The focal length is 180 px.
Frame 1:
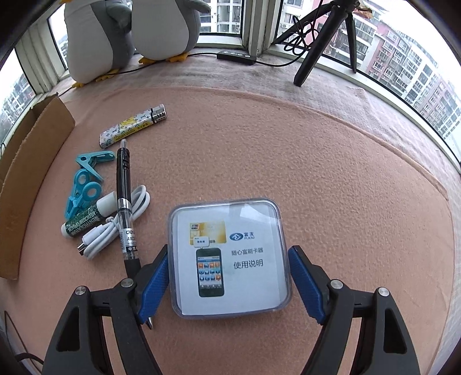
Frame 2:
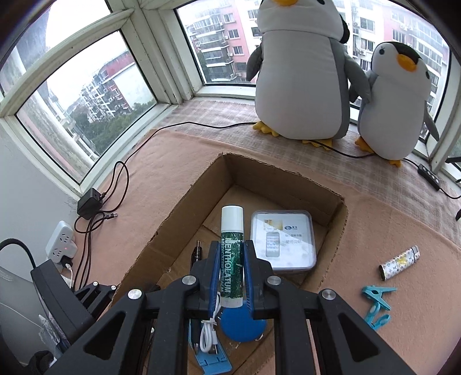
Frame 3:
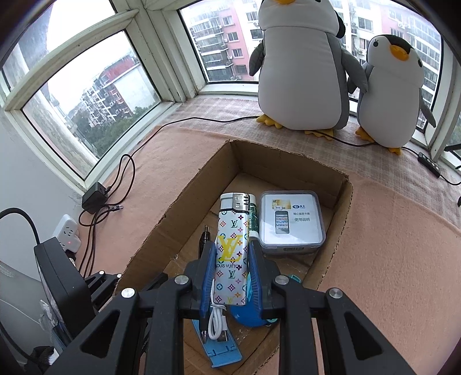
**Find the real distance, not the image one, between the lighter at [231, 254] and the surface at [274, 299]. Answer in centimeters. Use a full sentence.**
The distance of the lighter at [231, 254] from the surface at [274, 299] is about 4.6 centimetres.

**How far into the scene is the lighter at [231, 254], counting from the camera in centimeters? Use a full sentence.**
In this image, the depth of the lighter at [231, 254] is roughly 10.9 centimetres.

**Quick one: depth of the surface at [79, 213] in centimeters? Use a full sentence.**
Relative to the camera, the surface at [79, 213] sits at a depth of 33.4 centimetres.

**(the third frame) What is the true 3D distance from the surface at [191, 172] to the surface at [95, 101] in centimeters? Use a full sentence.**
Measured point to point, the surface at [191, 172] and the surface at [95, 101] are 37.5 centimetres apart.

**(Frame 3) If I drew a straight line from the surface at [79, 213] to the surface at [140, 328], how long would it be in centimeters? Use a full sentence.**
Between the surface at [79, 213] and the surface at [140, 328], the distance is 45.0 centimetres.

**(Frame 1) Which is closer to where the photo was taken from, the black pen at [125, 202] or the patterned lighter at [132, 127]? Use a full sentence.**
In the depth comparison of the black pen at [125, 202] and the patterned lighter at [132, 127], the closer one is the black pen.

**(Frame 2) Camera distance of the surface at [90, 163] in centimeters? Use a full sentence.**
The range from the camera to the surface at [90, 163] is 38.0 centimetres.

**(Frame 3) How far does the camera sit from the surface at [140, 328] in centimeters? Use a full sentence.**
The depth at the surface at [140, 328] is 5.4 centimetres.

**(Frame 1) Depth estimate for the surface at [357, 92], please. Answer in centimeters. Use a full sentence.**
From where the picture was taken, the surface at [357, 92] is about 22.9 centimetres away.

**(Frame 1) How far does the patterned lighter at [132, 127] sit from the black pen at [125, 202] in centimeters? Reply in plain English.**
Straight-line distance, the black pen at [125, 202] to the patterned lighter at [132, 127]: 9.2 centimetres.

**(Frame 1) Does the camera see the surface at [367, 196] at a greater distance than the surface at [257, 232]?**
Yes

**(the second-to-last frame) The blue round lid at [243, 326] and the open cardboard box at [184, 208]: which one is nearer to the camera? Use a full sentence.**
Of the blue round lid at [243, 326] and the open cardboard box at [184, 208], the lower depth value goes to the blue round lid.

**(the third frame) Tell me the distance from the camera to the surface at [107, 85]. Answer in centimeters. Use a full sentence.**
The surface at [107, 85] lies at roughly 32.9 centimetres from the camera.

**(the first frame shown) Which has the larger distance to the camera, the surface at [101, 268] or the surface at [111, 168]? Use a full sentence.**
Measured from the camera, the farther of the surface at [101, 268] and the surface at [111, 168] is the surface at [111, 168].

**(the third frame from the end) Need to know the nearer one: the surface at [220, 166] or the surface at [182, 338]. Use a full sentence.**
When the surface at [220, 166] and the surface at [182, 338] are compared by distance to the camera, the closer is the surface at [182, 338].

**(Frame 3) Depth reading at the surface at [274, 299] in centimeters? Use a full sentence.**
Seen from the camera, the surface at [274, 299] lies at a depth of 6.8 centimetres.

